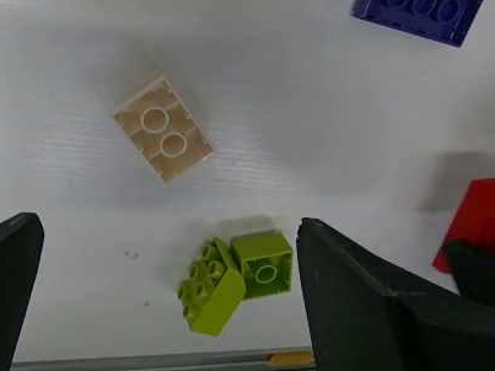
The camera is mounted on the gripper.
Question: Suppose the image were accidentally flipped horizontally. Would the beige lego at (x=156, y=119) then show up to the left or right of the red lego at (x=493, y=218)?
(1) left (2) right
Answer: 2

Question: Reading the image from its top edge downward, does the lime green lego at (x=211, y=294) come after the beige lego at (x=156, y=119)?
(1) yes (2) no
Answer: 1

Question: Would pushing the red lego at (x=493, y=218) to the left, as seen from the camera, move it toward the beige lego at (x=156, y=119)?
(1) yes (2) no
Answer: 1

